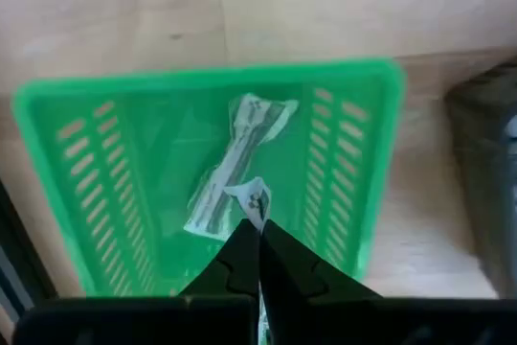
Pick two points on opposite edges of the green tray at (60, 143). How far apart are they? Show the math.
Actual size ≈ 10.9 cm
Opposite edges: (45, 192), (385, 169)
Size in pixels = √((385 − 45)² + (192 − 169)²) = 341 px
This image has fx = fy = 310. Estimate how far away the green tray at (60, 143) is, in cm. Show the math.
Distance from the camera = focal length × actual size ÷ size in pixels = 310 × 10.9 ÷ 341 = 9.9 cm
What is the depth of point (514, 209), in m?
0.132
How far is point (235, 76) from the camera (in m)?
0.083
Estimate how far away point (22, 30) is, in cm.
12.6
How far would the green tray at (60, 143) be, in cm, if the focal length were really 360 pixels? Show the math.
Distance from the camera = focal length × actual size ÷ size in pixels = 360 × 10.9 ÷ 341 = 11.5 cm
